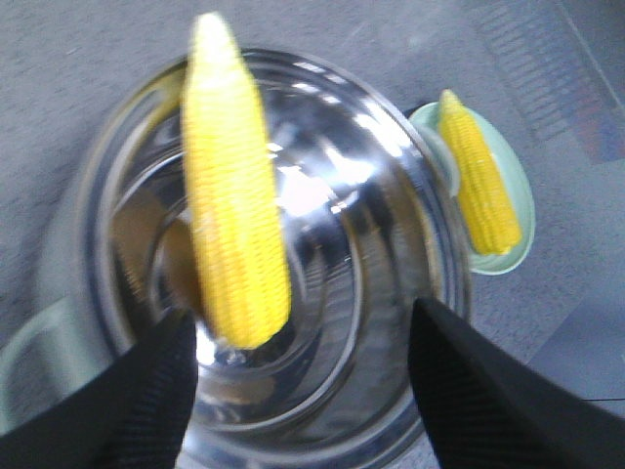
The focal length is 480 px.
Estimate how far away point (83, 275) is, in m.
0.20
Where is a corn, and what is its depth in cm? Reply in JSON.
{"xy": [491, 220], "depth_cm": 48.6}
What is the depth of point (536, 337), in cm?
53.3
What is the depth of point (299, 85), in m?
0.31
